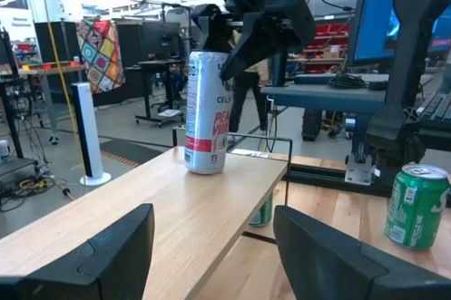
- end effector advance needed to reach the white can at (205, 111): 26.4 cm
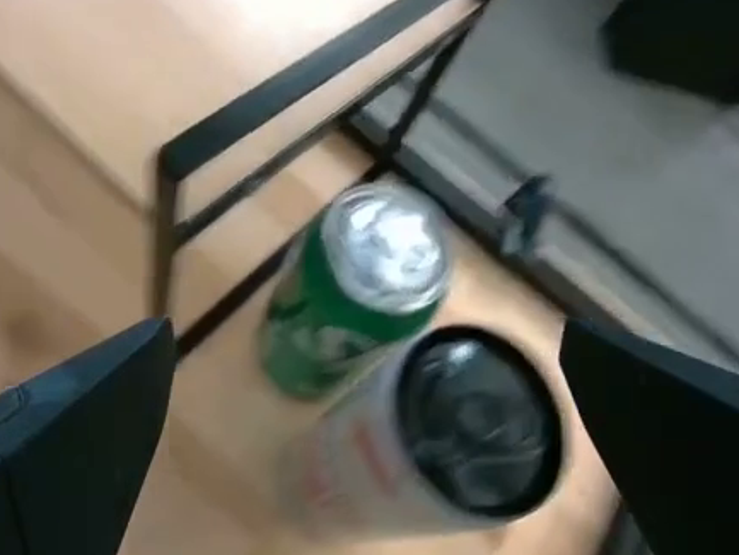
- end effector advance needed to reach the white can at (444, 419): 2.8 cm
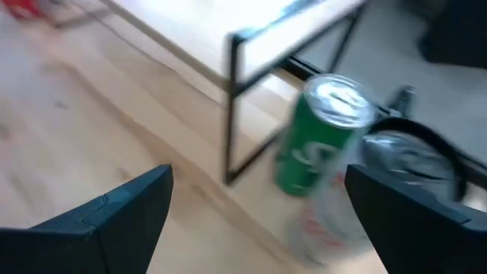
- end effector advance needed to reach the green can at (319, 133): 7.4 cm
